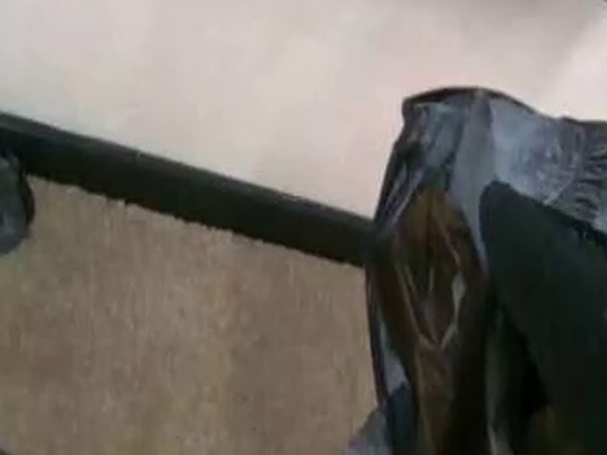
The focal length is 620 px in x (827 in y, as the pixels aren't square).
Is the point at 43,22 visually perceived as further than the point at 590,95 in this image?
No

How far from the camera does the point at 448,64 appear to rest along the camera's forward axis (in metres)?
0.501

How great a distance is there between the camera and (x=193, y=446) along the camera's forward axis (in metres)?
0.501

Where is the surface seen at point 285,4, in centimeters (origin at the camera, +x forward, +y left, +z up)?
(44.6, 1.4, 11.9)

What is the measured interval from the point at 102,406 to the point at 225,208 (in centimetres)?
18.2

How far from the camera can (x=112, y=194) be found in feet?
1.803

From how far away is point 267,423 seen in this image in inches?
21.42

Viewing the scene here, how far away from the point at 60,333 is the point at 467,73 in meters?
0.357

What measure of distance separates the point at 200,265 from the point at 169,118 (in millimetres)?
118

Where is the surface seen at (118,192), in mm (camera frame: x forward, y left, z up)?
(551, 169, 23)

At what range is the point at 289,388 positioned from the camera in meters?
0.567

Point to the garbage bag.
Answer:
(475, 292)

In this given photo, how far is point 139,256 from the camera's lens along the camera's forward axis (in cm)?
54.6

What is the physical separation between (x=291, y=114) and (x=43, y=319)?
0.786 feet

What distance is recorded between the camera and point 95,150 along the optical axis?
1.696 ft

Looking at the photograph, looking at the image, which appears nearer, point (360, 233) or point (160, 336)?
point (160, 336)

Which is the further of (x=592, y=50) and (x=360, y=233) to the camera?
(x=360, y=233)

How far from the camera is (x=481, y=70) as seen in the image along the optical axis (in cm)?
50.8
